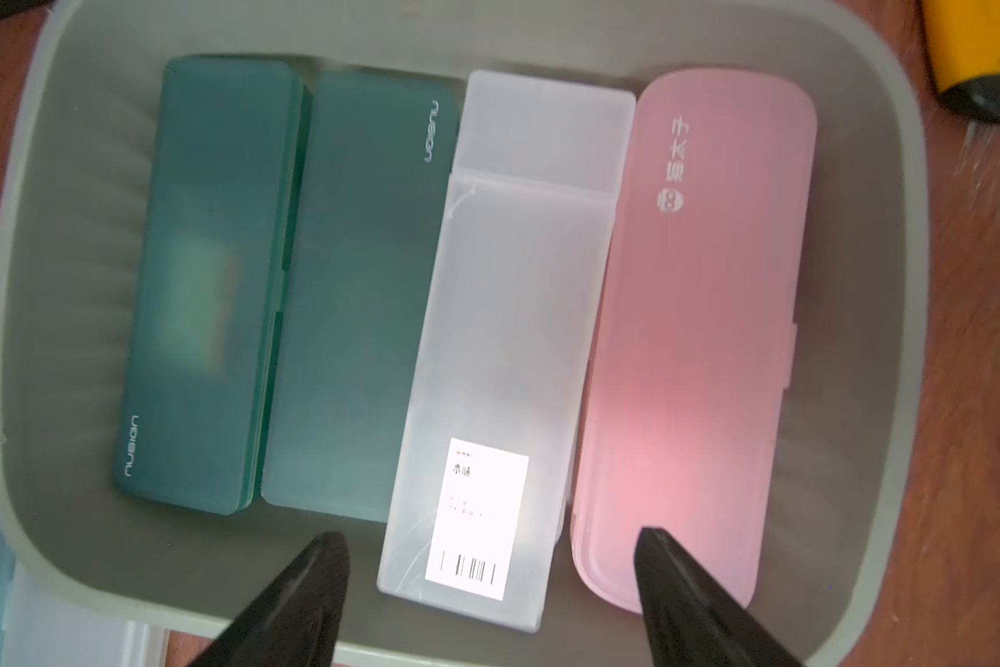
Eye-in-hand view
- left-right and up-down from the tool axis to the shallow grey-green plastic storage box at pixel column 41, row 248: 20 cm to the left / 5 cm up.
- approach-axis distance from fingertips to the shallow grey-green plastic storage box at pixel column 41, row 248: 10 cm.
